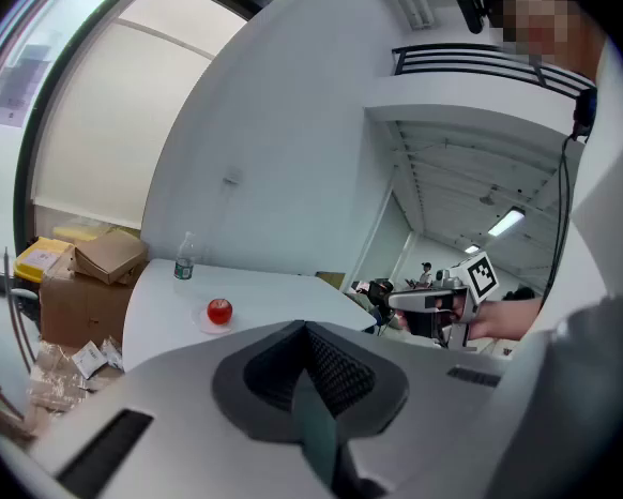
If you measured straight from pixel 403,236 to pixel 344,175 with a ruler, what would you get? Around 3.82 m
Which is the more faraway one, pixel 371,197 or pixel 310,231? Pixel 371,197
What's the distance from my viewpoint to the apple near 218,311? Around 0.42 m
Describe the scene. A wide-angle view shows a white table with a round red item and a clear bottle on it, in a bright room with white walls. Brown boxes and packaging are piled on the left, near a window with a pale blind. On the right, a hand is near a device bearing a black and white square marker, and a railed upper level is visible above.
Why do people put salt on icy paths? Salt lowers the freezing point of water, which helps the ice melt.
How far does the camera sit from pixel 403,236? Around 4.32 m
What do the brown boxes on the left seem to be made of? They seem to be made of cardboard.
